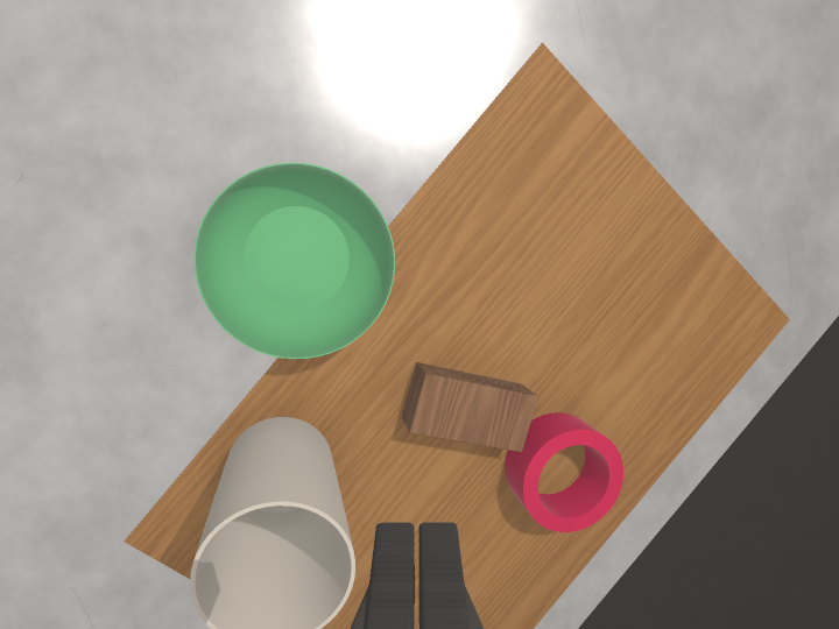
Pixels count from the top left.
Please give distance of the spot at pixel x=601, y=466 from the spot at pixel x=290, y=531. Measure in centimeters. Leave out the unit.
30.9
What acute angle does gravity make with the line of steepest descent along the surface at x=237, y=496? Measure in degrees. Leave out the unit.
1
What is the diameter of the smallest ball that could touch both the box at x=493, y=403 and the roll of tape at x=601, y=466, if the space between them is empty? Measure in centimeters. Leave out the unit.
0.8
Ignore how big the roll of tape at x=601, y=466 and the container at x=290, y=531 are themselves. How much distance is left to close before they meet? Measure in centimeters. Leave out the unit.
17.6
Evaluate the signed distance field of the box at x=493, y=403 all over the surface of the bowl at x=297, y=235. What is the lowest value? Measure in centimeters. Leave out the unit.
7.1
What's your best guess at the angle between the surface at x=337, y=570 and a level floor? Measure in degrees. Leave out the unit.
89
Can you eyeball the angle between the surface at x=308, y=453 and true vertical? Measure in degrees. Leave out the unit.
2
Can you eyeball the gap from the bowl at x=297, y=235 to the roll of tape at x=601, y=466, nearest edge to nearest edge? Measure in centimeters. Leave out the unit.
20.4
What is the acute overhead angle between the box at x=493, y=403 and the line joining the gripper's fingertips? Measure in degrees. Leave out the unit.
15
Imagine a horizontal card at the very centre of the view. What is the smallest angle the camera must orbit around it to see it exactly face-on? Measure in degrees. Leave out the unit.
16
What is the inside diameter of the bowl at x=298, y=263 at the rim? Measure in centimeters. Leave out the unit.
15.3
